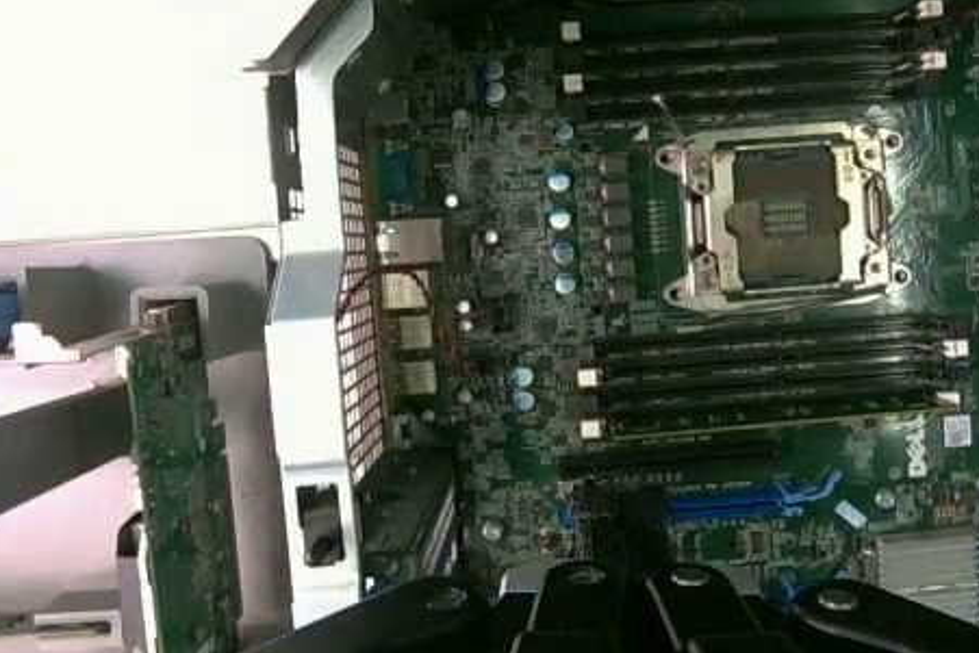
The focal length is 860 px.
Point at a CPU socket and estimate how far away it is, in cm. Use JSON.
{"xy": [782, 200], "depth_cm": 34.9}
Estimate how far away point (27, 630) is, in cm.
34.4
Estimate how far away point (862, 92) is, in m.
0.349
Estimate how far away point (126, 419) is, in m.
0.365
